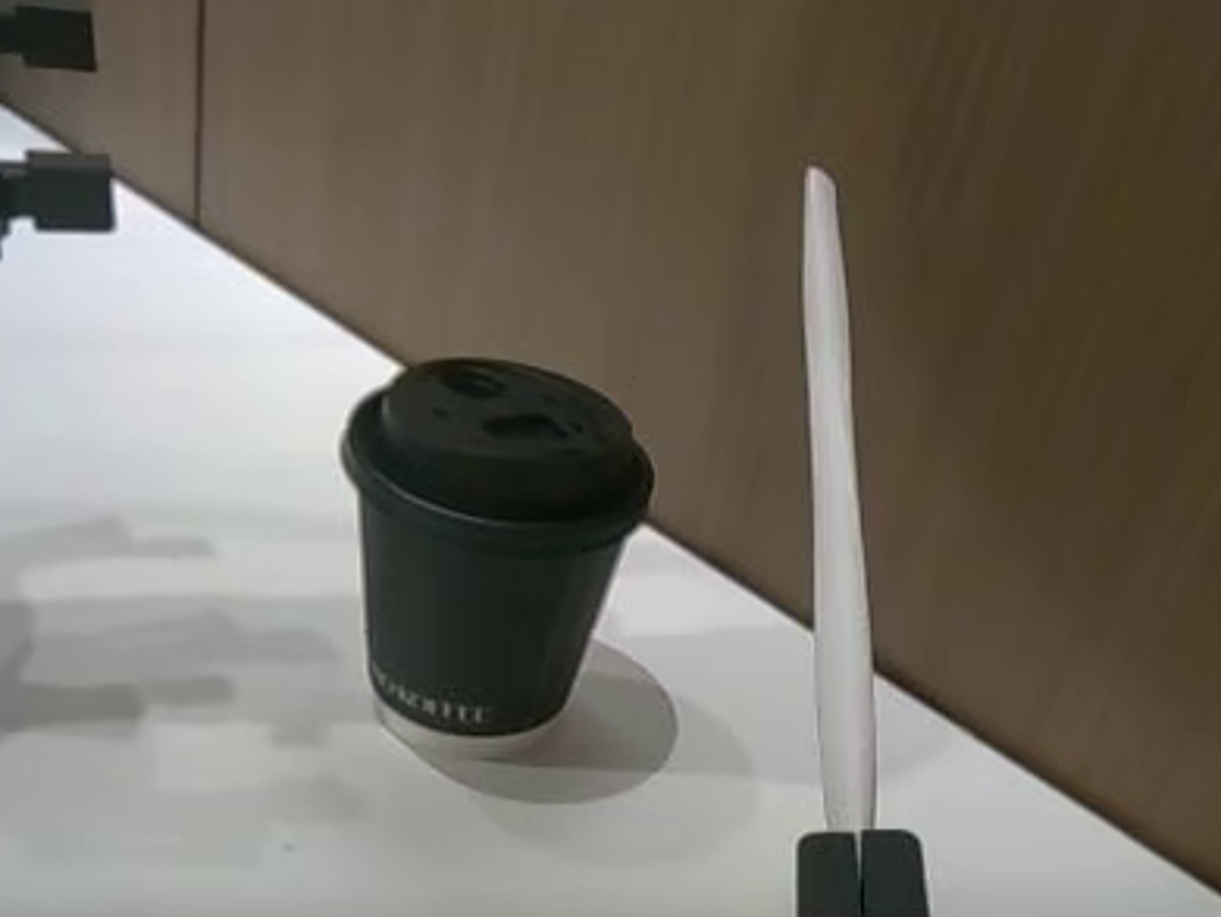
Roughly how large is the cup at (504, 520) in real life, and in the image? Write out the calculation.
Physical size ≈ 11.7 cm
Edges: (485, 361), (532, 737)
Apparent size = √((532 − 485)² + (737 − 361)²) = 379 px
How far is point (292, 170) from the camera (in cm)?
62.9
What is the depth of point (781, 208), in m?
0.456
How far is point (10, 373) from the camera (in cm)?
51.6
